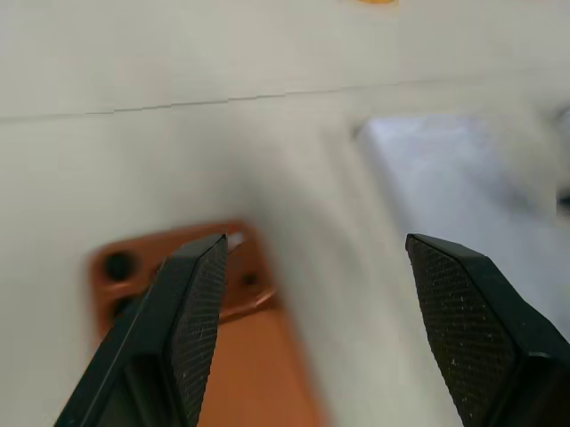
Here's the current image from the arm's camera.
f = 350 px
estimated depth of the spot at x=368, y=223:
224 millimeters
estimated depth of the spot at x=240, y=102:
234 millimeters
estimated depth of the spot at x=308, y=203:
216 millimeters
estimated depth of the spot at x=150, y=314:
62 millimeters
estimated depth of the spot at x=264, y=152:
222 millimeters
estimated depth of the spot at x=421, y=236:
97 millimeters
